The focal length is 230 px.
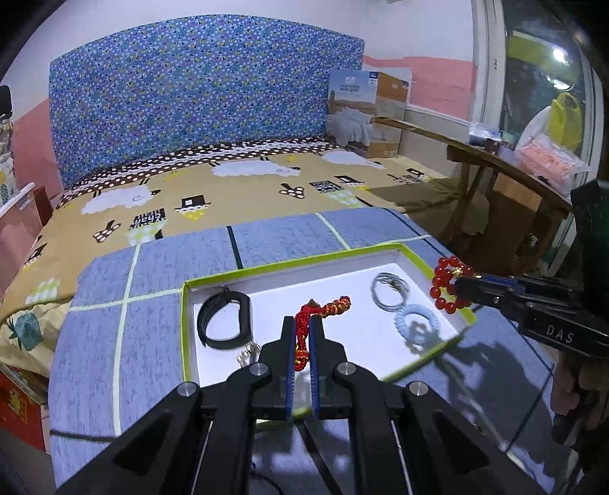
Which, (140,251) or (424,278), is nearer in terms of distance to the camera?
(424,278)

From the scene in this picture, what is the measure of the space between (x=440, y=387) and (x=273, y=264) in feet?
0.703

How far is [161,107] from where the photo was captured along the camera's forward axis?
846mm

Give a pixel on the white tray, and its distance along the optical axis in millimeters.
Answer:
(355, 330), 224 millimeters

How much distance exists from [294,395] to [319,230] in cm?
25.6

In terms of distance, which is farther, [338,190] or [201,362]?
[338,190]

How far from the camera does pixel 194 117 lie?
976 mm

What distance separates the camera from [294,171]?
864 millimetres

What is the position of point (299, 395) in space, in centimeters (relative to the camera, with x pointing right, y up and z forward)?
(-0.1, -10.8, 16.9)

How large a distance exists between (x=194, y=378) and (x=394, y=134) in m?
1.471

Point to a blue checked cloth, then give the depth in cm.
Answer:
[152, 274], 26.5 cm

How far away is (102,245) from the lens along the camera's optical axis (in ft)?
1.316

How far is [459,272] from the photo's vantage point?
15.7 centimetres

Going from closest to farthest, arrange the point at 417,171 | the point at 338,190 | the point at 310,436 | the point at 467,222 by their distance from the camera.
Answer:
the point at 310,436 < the point at 338,190 < the point at 467,222 < the point at 417,171

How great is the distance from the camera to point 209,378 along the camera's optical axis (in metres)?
0.172

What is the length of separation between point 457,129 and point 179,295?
56.35 inches

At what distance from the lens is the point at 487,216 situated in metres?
0.889

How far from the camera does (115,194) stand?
0.657 m

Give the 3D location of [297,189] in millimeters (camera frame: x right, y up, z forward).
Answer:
(-10, 222, 700)
